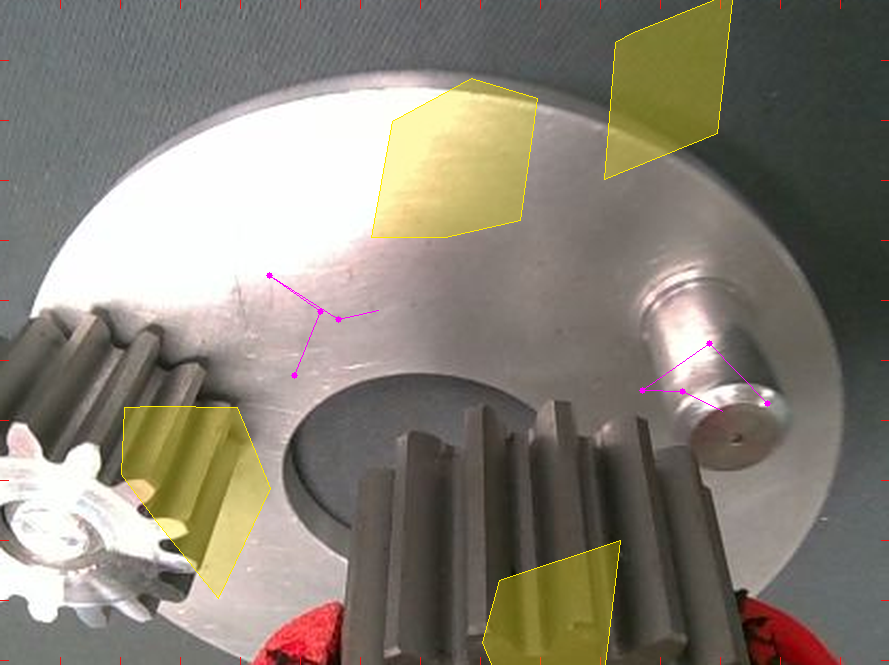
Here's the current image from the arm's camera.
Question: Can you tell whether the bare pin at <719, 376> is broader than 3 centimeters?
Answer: no

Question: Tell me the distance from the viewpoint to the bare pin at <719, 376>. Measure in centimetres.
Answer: 10.1 centimeters

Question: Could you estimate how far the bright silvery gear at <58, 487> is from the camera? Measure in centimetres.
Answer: 10.6 centimeters

